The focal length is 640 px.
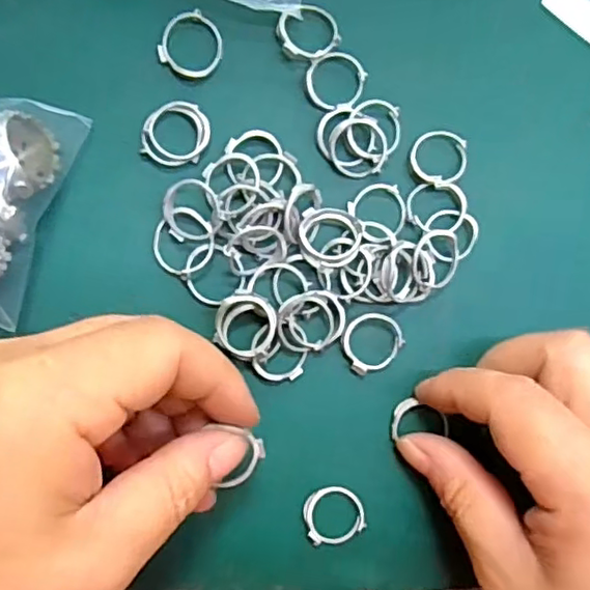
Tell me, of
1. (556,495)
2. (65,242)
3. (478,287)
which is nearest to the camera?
(556,495)

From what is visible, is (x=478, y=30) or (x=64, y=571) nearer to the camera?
(x=64, y=571)

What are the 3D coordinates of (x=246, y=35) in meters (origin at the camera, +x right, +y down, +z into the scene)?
(-0.018, -0.093, 0.234)

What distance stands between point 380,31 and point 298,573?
0.667 ft

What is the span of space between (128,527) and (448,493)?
0.367ft

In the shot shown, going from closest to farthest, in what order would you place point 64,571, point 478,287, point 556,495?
point 64,571
point 556,495
point 478,287

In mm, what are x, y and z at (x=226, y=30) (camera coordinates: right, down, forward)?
(-24, -94, 232)

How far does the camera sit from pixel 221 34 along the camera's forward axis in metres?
0.232

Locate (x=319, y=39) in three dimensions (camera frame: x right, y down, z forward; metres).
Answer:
(0.009, -0.092, 0.237)

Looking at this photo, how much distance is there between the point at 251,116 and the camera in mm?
233

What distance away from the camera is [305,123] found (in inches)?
9.27

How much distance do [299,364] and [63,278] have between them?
89 millimetres

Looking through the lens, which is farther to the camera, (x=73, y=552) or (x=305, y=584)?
(x=305, y=584)

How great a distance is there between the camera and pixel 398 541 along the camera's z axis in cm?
23.7

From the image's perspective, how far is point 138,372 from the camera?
154mm

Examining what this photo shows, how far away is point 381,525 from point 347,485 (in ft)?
0.066

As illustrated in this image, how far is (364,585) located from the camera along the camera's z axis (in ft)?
0.772

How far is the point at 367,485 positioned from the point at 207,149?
135mm

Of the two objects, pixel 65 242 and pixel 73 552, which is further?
pixel 65 242

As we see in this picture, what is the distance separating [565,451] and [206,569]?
0.128 meters

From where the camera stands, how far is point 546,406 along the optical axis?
194 mm

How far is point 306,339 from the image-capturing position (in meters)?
0.233

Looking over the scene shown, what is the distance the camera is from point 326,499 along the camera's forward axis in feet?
0.759
